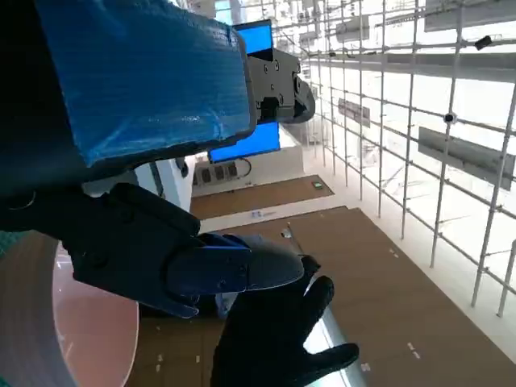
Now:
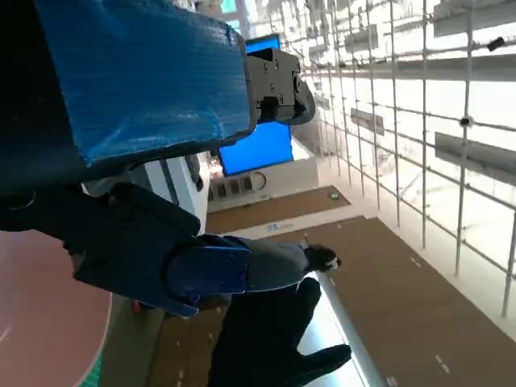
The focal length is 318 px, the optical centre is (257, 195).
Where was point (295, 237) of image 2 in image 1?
[278, 225]
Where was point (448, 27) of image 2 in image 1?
[439, 22]
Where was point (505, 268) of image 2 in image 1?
[477, 261]
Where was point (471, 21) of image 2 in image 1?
[461, 17]
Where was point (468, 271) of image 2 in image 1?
[443, 263]
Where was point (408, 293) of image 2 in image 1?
[385, 282]
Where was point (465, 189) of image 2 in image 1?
[445, 184]
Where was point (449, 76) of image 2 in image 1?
[436, 72]
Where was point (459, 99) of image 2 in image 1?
[444, 95]
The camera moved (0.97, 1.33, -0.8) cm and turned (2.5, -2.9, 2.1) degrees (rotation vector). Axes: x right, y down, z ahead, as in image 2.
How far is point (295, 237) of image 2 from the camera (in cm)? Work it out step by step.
Same point in image 1: (278, 225)
Lens distortion: small
Corrected for the turn = (278, 225) rotated by (-2.5, 2.9, -2.1) degrees = (296, 238)
Disparity in x = 296 - 295 = 1 px, too small to triangulate
Depth ≈ 404.0 cm
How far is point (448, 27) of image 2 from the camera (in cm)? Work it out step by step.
Same point in image 1: (439, 22)
Lens distortion: small
Corrected for the turn = (439, 22) rotated by (-2.5, 2.9, -2.1) degrees = (450, 28)
Disparity in x = 450 - 448 = 2 px, too small to triangulate
Depth ≈ 281.5 cm
